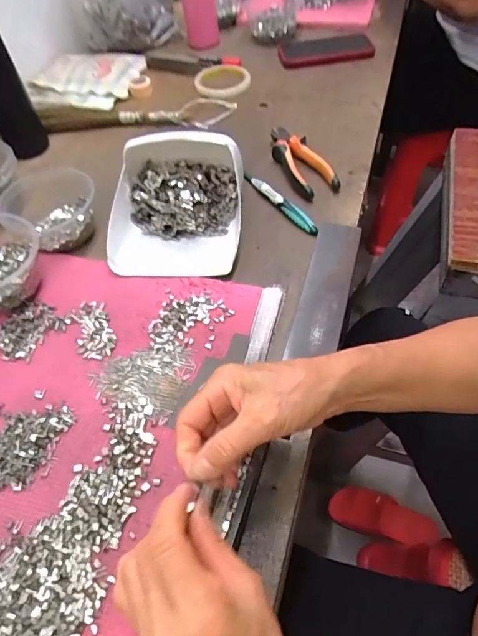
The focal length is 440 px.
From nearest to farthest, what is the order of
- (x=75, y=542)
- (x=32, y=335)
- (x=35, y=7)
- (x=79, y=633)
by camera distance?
(x=79, y=633)
(x=75, y=542)
(x=32, y=335)
(x=35, y=7)

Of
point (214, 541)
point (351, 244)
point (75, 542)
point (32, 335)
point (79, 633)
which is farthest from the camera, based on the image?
point (351, 244)

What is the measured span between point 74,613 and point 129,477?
9.8 centimetres

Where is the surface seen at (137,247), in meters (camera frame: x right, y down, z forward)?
(-0.119, -0.082, 0.522)

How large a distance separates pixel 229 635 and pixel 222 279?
1.132 feet

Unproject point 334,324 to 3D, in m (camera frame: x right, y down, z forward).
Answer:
(0.098, 0.007, 0.453)

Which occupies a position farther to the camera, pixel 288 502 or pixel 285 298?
pixel 285 298

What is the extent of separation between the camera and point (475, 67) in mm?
1045

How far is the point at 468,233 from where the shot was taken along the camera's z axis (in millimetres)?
566

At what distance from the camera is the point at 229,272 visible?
0.50 meters

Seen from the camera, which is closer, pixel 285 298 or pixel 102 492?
pixel 102 492

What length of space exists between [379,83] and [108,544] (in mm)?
773

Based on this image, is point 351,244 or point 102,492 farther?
point 351,244

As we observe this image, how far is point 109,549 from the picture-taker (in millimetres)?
337

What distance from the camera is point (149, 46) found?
86.2cm

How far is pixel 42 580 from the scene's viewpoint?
1.055 feet

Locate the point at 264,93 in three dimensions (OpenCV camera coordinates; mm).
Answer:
(43, -379, 750)

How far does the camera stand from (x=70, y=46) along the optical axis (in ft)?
2.95

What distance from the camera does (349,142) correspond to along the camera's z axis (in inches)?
25.66

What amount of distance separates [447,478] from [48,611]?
438 mm

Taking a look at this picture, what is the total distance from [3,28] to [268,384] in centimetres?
83.2

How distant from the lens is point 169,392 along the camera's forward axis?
41.3 centimetres

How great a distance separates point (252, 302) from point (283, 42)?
26.12 inches
